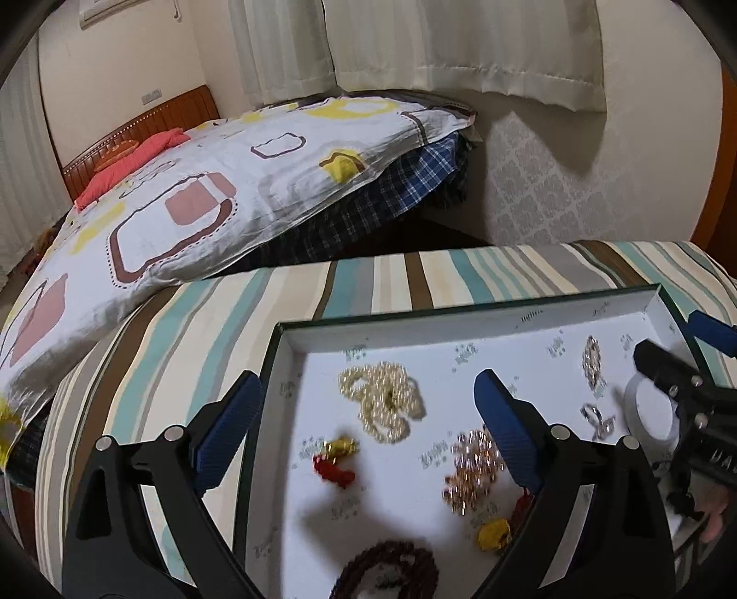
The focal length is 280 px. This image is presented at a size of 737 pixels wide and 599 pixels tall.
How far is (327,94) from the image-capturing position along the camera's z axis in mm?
909

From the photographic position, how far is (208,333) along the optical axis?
0.24m

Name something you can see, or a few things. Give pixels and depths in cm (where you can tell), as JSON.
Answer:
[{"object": "dark bead bracelet", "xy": [391, 571]}, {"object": "yellow charm", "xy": [496, 534]}, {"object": "tray", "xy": [461, 315], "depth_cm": 17.6}]

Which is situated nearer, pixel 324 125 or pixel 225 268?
pixel 225 268

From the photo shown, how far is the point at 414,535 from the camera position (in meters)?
0.11

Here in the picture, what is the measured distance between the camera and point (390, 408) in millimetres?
166

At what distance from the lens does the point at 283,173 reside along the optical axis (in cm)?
46.8

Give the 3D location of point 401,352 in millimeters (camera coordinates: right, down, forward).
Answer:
(23, 38, 194)

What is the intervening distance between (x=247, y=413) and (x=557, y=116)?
0.81m

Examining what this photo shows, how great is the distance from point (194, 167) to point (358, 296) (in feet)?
1.85

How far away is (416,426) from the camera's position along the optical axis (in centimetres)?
15.6

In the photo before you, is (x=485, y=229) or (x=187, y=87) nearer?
(x=485, y=229)

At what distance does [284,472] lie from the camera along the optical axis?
0.14 meters

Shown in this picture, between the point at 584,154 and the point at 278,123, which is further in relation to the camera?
the point at 278,123

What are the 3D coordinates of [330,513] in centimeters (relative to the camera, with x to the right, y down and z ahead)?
(-2.1, 12.0, 12.4)

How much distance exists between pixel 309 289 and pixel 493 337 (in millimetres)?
178

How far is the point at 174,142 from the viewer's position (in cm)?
126.5

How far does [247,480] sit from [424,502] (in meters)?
0.10
